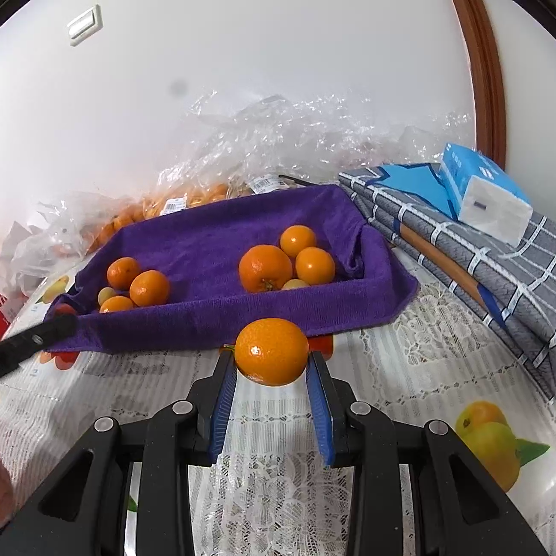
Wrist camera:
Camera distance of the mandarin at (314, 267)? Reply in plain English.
Close to 198 mm.
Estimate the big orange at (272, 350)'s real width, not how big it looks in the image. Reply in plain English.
Around 32 mm across.
